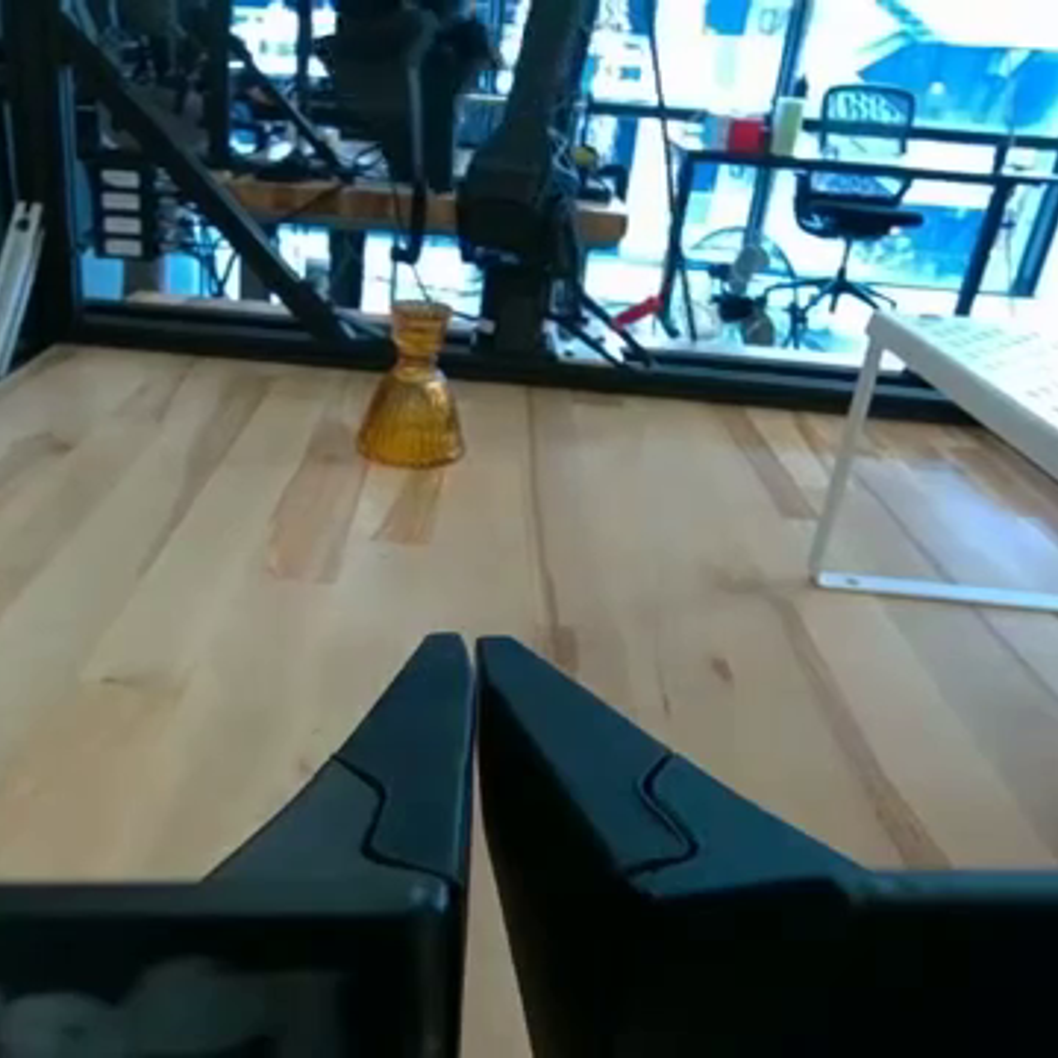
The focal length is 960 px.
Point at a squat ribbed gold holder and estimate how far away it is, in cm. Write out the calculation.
Position in the image: (409, 430)
Edges: (411, 304), (411, 465)
Apparent span = 465 - 304 = 161 px
Real span: about 9.7 cm
Distance from the camera = focal length * real span / apparent span = 960 * 9.7 / 161 = 57.8 cm
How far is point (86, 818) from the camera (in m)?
0.306
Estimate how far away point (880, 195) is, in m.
3.084
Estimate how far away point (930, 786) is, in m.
0.345
